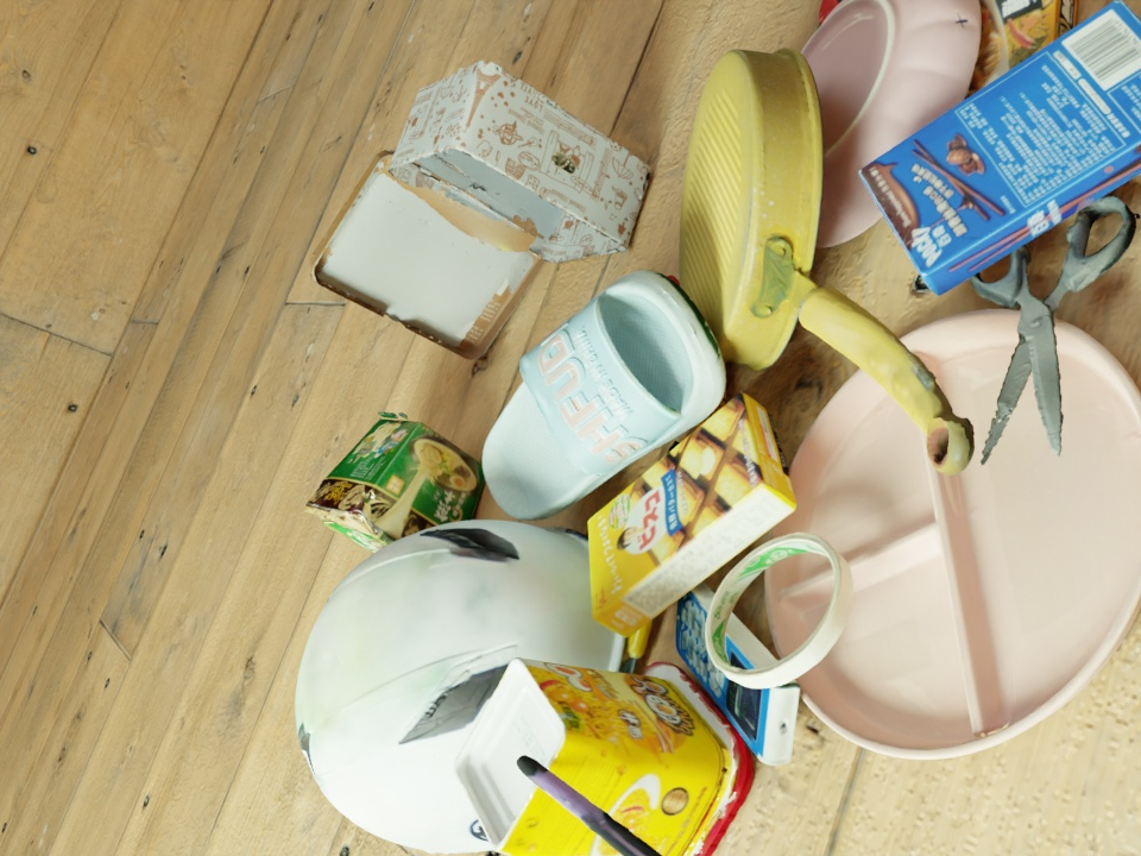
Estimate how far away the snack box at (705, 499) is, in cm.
64.8
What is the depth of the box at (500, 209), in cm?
92.7
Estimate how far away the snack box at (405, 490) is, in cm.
93.1
